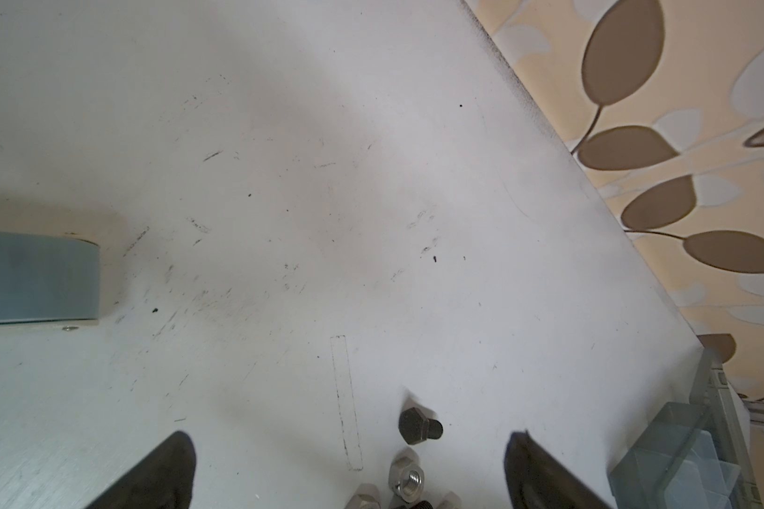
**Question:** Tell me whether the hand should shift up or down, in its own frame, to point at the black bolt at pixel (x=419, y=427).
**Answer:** down

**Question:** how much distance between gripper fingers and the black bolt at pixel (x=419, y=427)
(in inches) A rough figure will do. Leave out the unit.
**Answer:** 6

